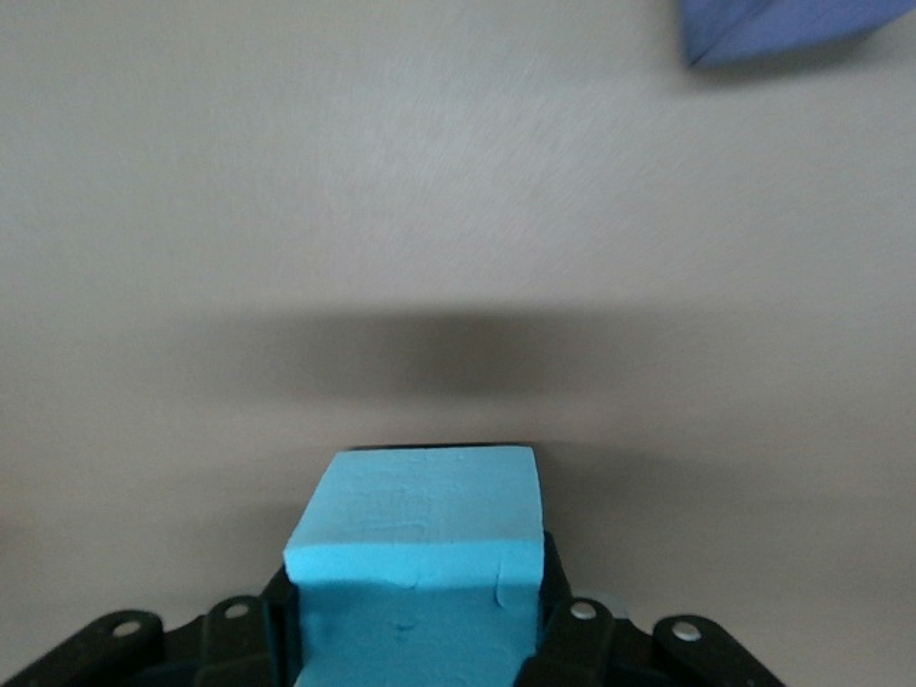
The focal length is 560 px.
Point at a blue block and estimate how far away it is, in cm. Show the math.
Position in the image: (415, 550)
Opposite edges: (286, 566), (543, 566)
Span in the image = 543 − 286 = 257 px
Physical span ≈ 5.8 cm
Depth = focal length × physical span ÷ span in the image = 560 × 5.8 ÷ 257 = 12.6 cm
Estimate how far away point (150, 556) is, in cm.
19.6
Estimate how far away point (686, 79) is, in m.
0.162
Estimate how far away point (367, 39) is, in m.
0.162
